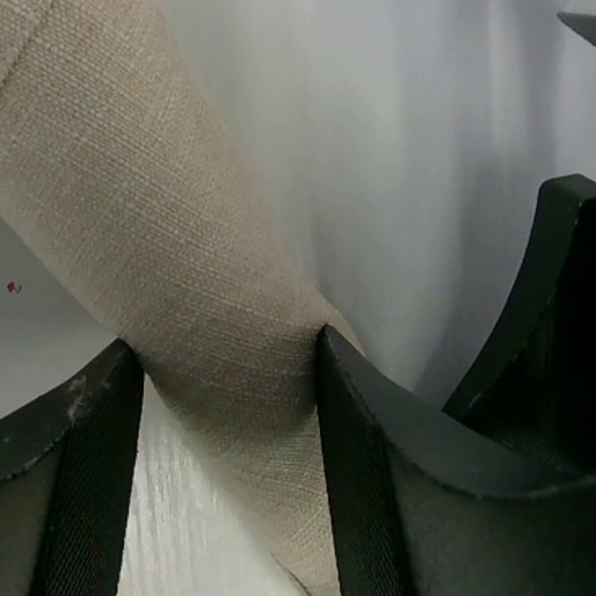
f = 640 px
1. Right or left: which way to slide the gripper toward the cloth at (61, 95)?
left
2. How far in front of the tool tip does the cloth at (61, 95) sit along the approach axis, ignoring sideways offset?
1.6 cm
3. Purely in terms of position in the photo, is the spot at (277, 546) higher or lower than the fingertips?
lower
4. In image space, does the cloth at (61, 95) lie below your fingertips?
no
